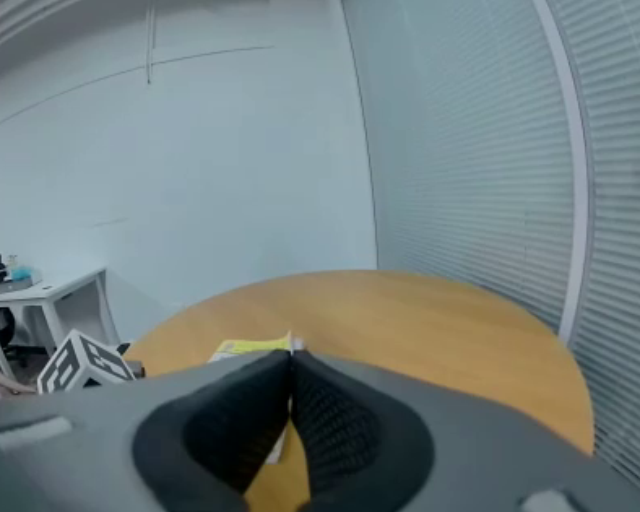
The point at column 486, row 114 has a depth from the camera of 56 centimetres.
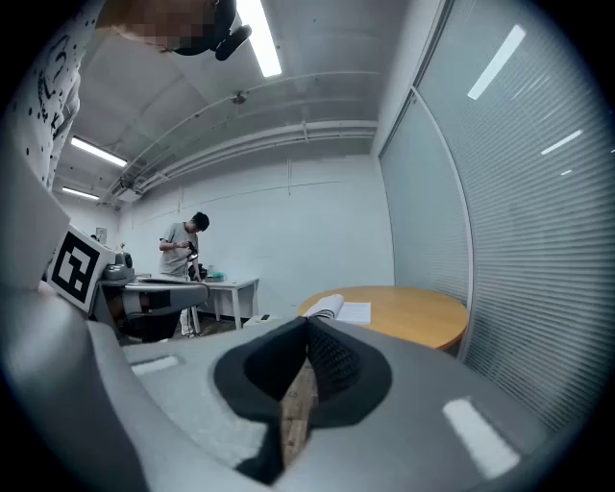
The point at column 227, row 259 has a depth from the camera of 219 centimetres.
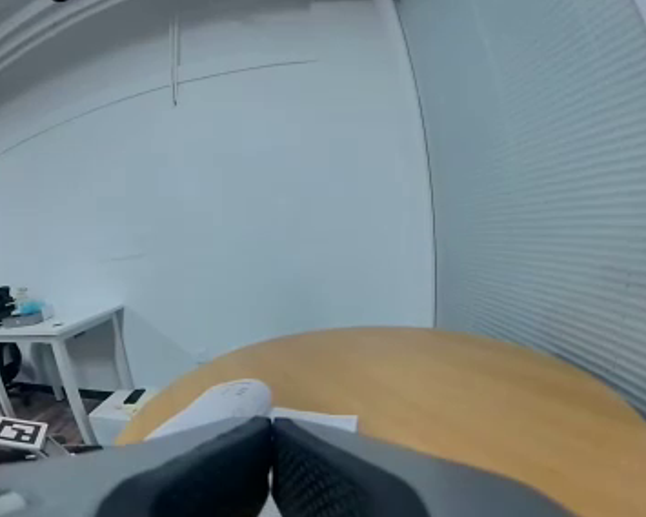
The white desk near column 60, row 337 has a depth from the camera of 95 centimetres.
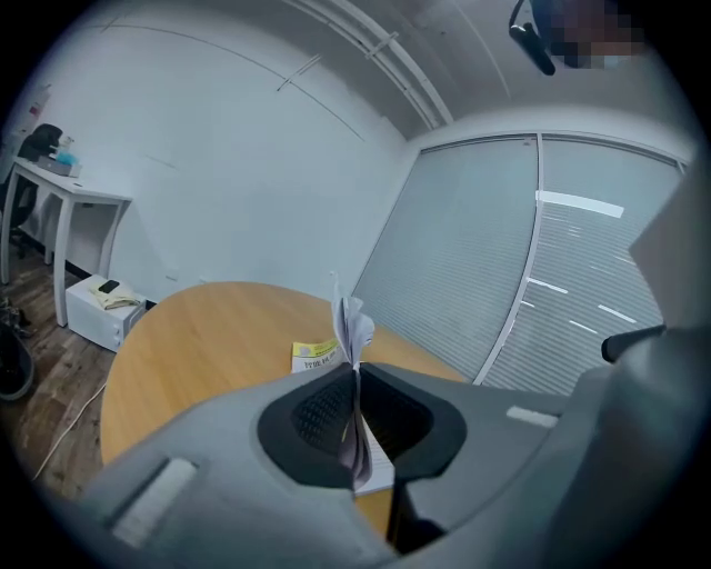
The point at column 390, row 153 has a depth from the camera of 150 centimetres.
